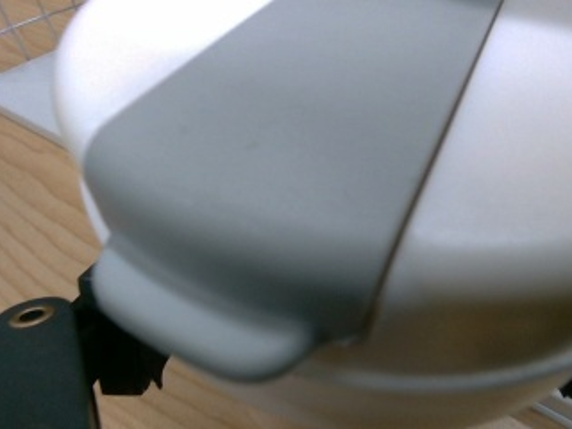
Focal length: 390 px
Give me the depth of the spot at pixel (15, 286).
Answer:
18.3 cm
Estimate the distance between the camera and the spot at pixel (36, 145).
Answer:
25.1 cm
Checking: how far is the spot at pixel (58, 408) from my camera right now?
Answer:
5.1 cm
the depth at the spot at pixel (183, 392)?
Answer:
14.8 cm
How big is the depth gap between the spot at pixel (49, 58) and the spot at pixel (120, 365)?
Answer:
21.7 cm
